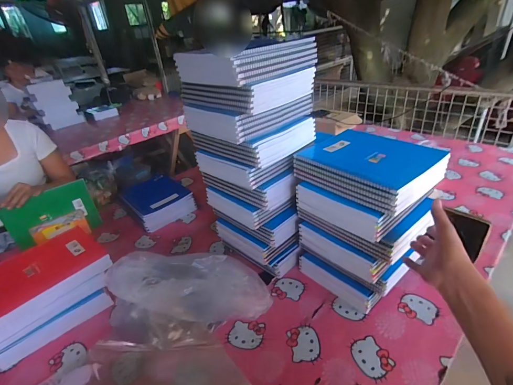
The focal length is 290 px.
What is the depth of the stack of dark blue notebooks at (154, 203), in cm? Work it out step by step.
Endpoints: (135, 216), (189, 189)
Actual size ≈ 24.1 cm
Apparent size = √((189 − 135)² + (216 − 189)²) = 60 px
Distance = focal length × actual size ÷ apparent size = 290 × 24.1 ÷ 60 = 116.5 cm
